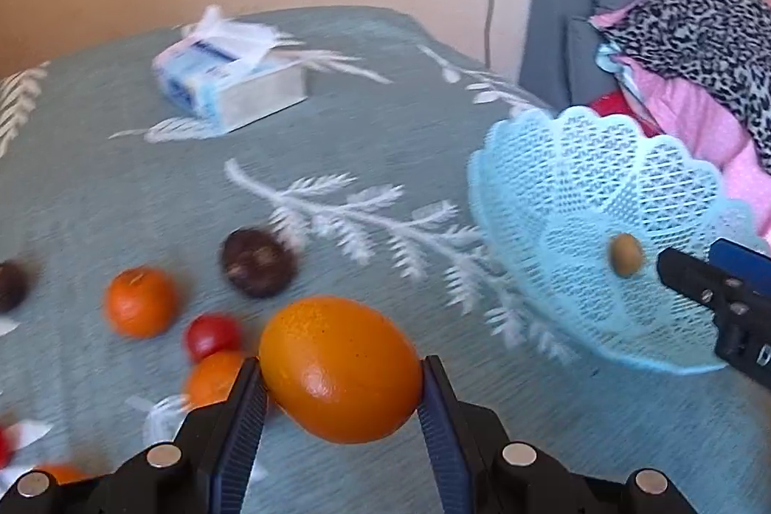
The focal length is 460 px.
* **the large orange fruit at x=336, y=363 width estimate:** 0.04 m
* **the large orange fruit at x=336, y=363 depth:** 0.10 m
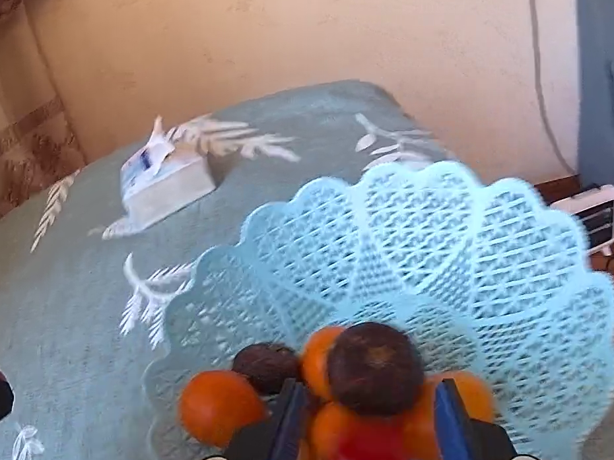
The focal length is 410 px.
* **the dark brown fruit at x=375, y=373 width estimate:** 0.04 m
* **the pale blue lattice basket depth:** 0.22 m
